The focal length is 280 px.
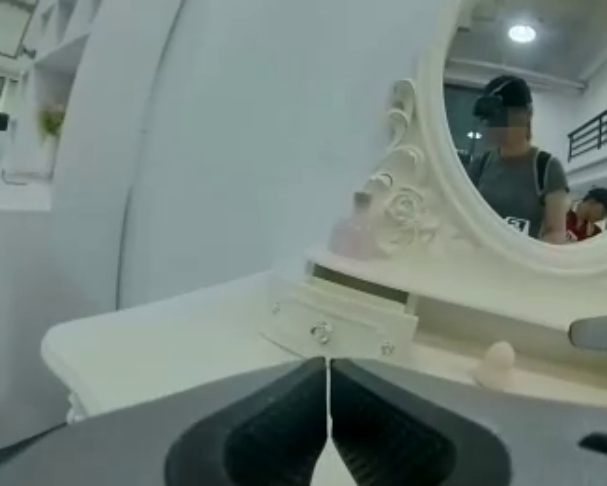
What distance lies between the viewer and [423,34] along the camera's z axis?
0.448 metres

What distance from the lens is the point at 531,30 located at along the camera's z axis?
357 millimetres

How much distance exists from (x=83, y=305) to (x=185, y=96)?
2.308ft

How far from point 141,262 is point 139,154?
33.8 cm

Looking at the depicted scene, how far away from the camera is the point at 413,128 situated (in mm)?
436

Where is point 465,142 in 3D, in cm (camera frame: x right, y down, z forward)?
(28.3, -17.3, 42.9)

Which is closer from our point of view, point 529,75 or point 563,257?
point 563,257

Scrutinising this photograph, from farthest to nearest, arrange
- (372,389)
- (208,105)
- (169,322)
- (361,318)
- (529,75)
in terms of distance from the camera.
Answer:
(208,105) > (529,75) > (169,322) > (361,318) > (372,389)

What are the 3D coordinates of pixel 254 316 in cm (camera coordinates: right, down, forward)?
(-6.4, 9.8, 36.8)

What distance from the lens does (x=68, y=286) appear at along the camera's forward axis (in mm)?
699

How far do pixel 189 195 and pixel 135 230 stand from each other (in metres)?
0.264

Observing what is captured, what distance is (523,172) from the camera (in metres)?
0.405

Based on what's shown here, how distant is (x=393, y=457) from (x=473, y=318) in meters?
0.380

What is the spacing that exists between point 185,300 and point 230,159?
0.395 metres

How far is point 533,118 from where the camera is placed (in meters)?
0.393

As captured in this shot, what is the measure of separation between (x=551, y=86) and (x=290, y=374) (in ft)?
2.084

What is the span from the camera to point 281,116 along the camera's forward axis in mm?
590

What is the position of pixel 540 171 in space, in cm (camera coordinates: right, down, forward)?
(42.0, -12.3, 39.6)

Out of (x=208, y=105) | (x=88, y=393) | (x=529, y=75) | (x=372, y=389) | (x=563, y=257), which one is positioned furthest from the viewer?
(x=208, y=105)

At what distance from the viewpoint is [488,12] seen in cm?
37.7

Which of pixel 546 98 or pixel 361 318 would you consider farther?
pixel 546 98

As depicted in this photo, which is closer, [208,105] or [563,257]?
[563,257]

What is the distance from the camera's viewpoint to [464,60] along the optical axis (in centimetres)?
41.4
